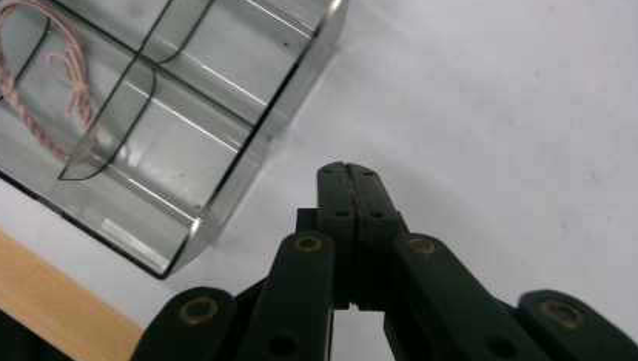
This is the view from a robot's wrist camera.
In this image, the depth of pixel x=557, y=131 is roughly 15.6cm.
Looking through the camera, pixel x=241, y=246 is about 15.6cm away.
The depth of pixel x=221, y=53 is 15.4cm.
